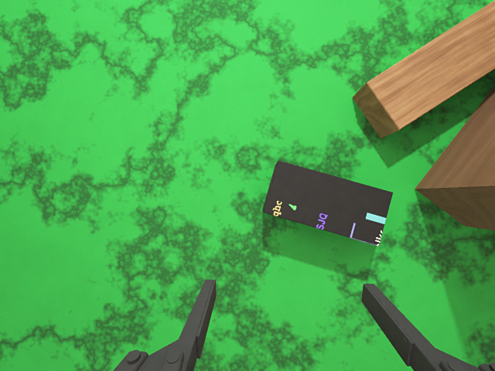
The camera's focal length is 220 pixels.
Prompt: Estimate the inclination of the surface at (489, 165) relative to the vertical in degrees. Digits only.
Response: 0

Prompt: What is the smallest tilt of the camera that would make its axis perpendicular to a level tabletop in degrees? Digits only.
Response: 3

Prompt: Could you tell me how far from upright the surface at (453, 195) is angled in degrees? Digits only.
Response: 0

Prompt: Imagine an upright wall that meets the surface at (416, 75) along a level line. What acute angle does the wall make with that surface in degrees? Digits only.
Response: 90

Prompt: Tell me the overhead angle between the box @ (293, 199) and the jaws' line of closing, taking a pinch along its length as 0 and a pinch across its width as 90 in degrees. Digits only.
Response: 15

